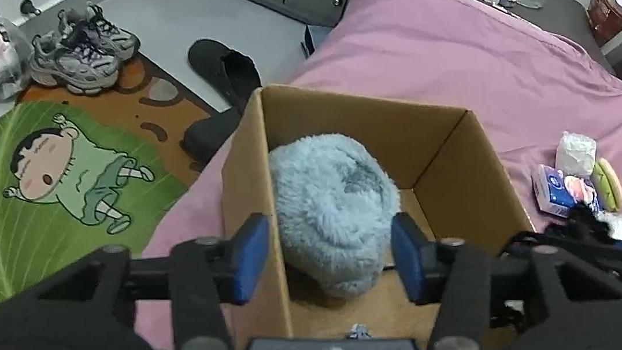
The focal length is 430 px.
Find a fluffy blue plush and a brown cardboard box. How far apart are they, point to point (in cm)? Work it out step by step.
Fluffy blue plush: at (337, 203), depth: about 23.5 cm
Brown cardboard box: at (437, 153), depth: about 33.0 cm
Difference across the image: about 8.2 cm
Depth difference = 33.0 - 23.5 = 9.5 cm
Straight-line distance = sqrt(difference across the image^2 + depth difference^2) = sqrt(8.2^2 + 9.5^2) = 12.5 cm
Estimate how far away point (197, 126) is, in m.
0.93
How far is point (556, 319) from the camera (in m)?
0.06
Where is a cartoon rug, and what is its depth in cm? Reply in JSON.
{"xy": [67, 177], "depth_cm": 77.0}
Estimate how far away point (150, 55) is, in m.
1.12
